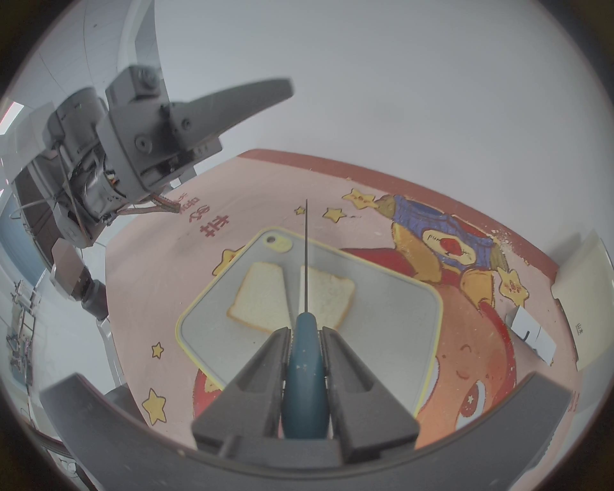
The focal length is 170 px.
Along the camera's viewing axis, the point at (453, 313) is 5.7 inches out.
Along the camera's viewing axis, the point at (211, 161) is 31.6 inches out.
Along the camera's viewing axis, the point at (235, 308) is 6.5 inches out.
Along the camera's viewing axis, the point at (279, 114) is 16.2 inches out.
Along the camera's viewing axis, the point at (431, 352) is 4.8 inches out.
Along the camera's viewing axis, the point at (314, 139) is 16.3 inches out.
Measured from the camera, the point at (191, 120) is 2.8 inches away.
